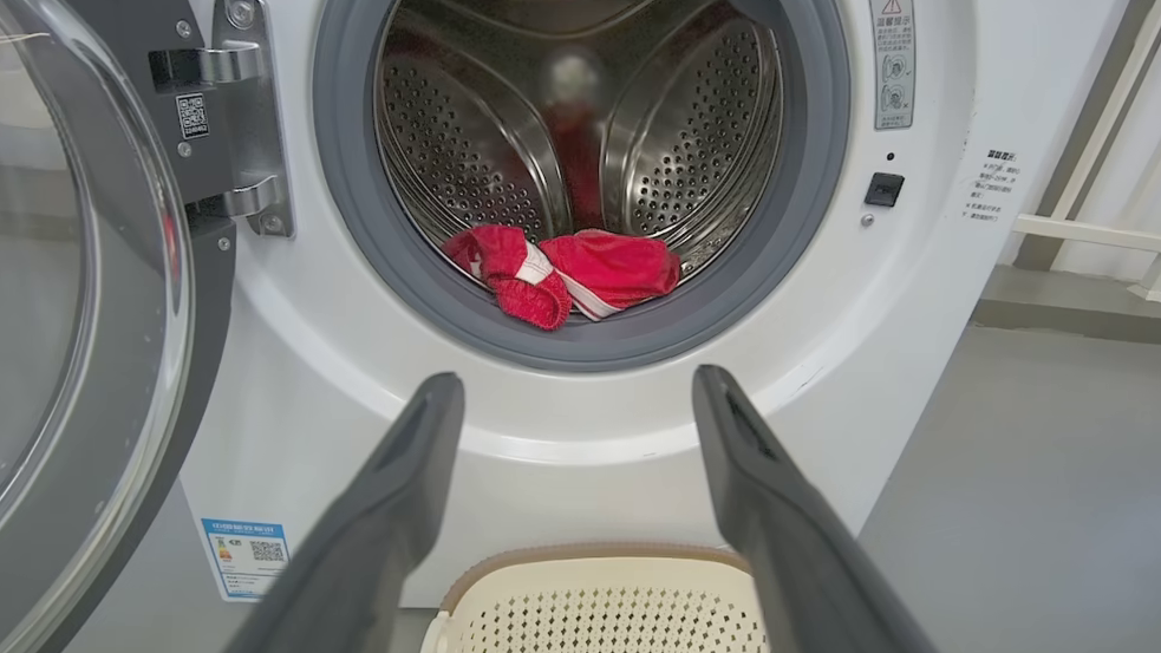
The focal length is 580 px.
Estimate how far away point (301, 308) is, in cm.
39.1
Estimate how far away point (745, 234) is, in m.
0.416
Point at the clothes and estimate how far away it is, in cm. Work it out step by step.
Pixel: (561, 271)
Opposite edges: (473, 276), (676, 283)
Size in pixels = √((676 - 473)² + (283 - 276)²) = 203 px
True size ≈ 16.4 cm
Depth = focal length × true size / size in pixels = 580 × 16.4 / 203 = 46.9 cm
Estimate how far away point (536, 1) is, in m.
0.577
